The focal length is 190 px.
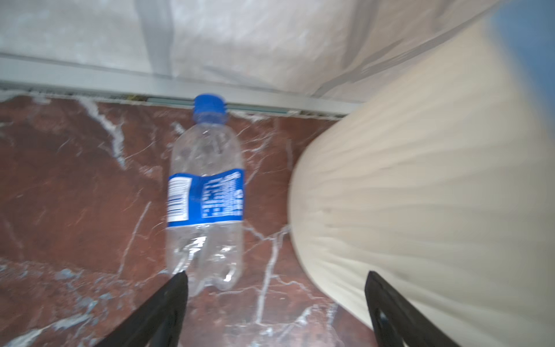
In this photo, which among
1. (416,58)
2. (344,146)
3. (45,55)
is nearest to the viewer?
(344,146)

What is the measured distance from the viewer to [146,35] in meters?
0.169

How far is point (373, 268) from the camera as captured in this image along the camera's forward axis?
0.115m

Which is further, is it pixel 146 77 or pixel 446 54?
pixel 146 77

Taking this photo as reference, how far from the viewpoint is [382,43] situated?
0.216 metres

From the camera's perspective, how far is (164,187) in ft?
0.601

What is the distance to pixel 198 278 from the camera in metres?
0.178

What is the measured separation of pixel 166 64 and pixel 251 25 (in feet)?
0.320

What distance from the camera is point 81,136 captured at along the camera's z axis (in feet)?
0.541

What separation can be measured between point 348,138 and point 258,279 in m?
0.157

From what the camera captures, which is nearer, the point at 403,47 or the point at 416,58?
the point at 403,47

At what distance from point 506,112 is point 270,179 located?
18.2 centimetres

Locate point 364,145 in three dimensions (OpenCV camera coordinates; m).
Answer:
(0.058, -0.017, 0.128)

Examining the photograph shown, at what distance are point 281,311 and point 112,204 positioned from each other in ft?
0.616

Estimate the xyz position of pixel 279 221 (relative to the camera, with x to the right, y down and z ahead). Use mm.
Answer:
(3, 52, 221)

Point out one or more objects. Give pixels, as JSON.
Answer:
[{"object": "bin wall", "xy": [421, 180]}]

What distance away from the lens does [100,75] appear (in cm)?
18.1

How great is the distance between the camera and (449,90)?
8.7 centimetres
